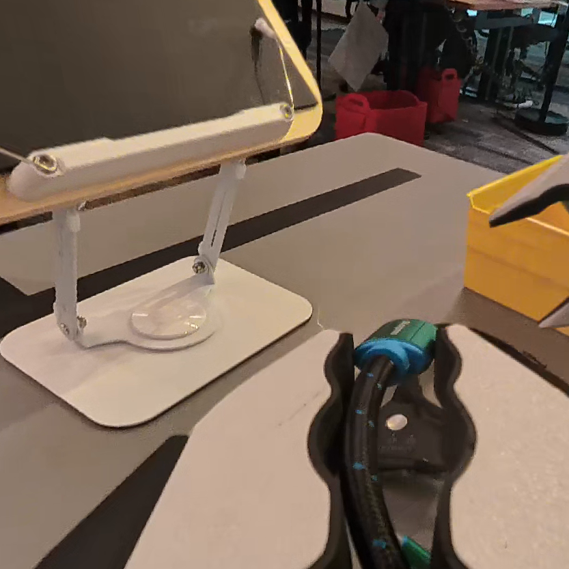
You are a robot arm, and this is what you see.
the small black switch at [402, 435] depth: 35.1 cm
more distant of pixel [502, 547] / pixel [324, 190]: pixel [324, 190]
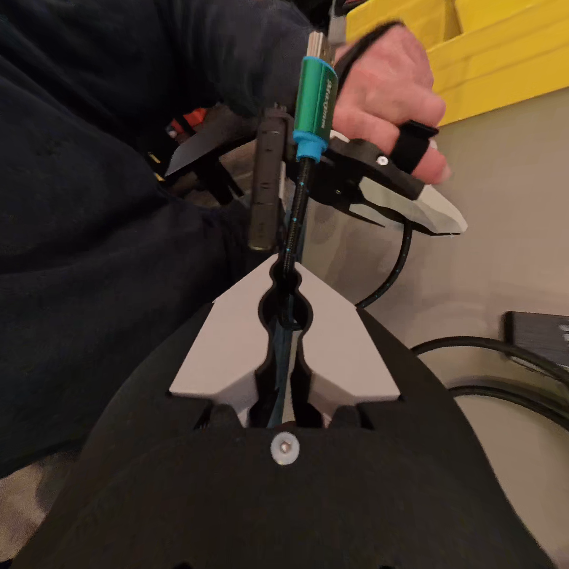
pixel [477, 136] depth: 30.1 cm
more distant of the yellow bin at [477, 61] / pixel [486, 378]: the yellow bin at [477, 61]
